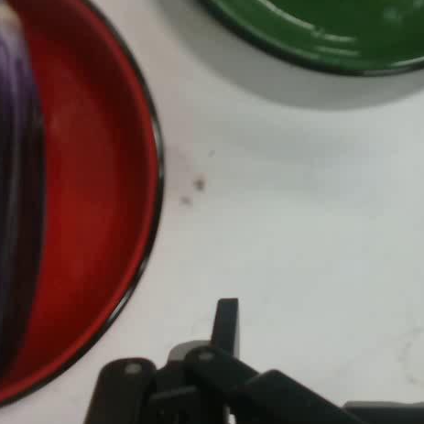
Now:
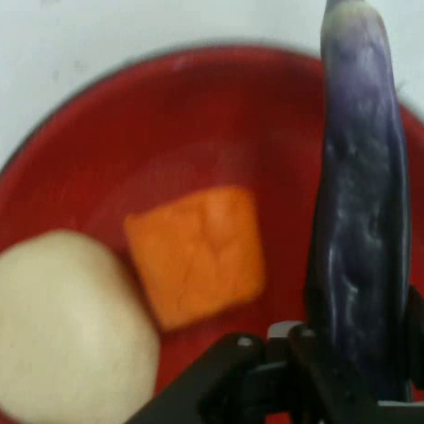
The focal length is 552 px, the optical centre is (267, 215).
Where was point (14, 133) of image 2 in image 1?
out of view
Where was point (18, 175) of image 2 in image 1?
out of view
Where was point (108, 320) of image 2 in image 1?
out of view
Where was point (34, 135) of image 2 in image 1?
out of view
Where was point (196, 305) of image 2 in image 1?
out of view
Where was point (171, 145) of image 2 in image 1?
out of view
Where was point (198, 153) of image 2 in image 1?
out of view
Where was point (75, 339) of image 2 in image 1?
out of view
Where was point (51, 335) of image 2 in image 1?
out of view
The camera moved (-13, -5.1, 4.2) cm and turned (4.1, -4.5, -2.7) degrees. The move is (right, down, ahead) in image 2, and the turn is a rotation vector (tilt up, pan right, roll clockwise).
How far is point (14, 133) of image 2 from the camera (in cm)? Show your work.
Match in image 1: out of view, so can't triangulate
Estimated depth ~ 29.4 cm
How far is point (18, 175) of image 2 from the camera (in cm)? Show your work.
Match in image 1: out of view, so can't triangulate
Estimated depth ~ 26.1 cm
